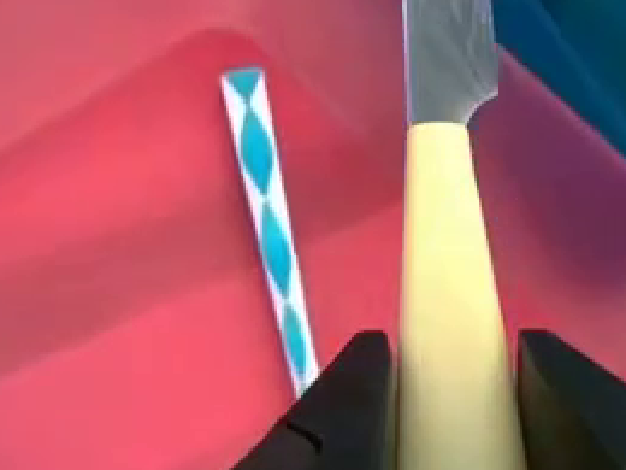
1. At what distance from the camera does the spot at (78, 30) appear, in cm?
approx. 25.0 cm
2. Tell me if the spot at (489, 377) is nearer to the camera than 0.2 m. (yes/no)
yes
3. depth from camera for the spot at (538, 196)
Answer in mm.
approx. 245 mm
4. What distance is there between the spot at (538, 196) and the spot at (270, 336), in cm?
approx. 9.5 cm
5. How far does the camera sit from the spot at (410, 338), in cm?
approx. 10.4 cm
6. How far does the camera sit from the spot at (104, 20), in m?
approx. 0.259 m
